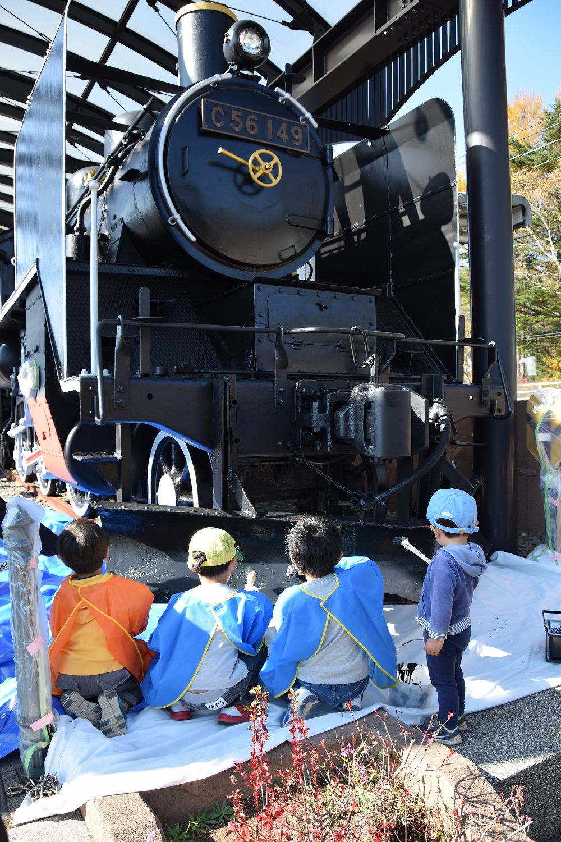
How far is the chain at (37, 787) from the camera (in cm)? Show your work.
Endpoints: (7, 796), (58, 781)
True size: about 14.2 cm
Size in pixels = sqrt((58 - 7)^2 + (796 - 781)^2) = 53 px
Focal length: about 580 px
Distance = focal length * true size / size in pixels = 580 * 14.2 / 53 = 155.4 cm
